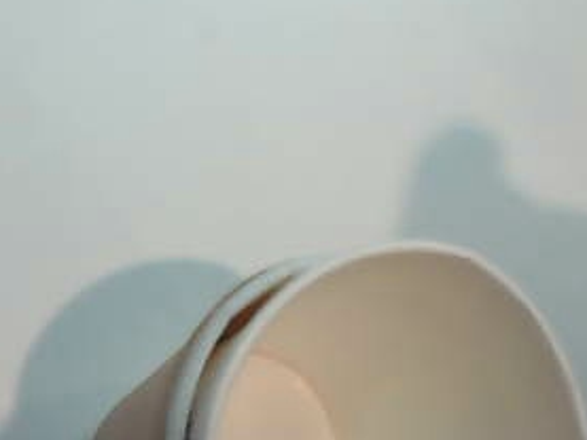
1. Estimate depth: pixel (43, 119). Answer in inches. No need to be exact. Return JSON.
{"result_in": 11}
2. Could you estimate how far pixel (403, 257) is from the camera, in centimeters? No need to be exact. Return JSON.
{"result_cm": 18}
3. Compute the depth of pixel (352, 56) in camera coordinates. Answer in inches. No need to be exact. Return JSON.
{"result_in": 12}
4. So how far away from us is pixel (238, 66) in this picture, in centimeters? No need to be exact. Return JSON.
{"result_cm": 30}
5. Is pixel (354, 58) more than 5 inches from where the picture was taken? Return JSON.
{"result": true}
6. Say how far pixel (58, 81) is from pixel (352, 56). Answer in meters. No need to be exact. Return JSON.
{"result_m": 0.10}
